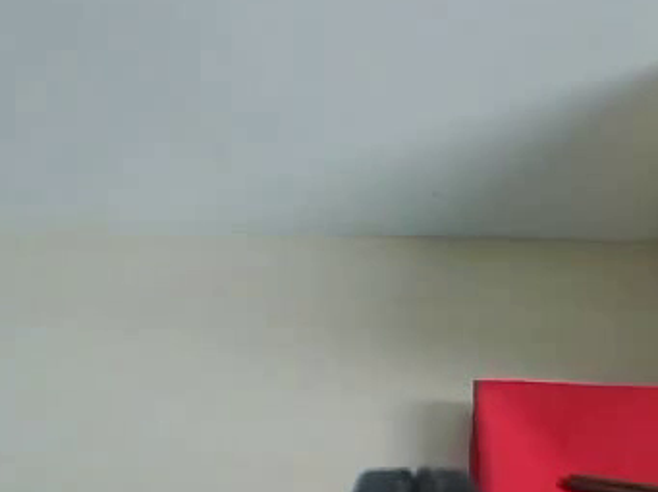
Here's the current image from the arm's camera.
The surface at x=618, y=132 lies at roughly 65 cm from the camera.
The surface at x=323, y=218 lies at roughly 70 cm from the camera.
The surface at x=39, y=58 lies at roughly 69 cm from the camera.
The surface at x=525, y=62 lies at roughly 64 cm from the camera.
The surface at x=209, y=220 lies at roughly 71 cm from the camera.
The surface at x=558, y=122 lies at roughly 65 cm from the camera.
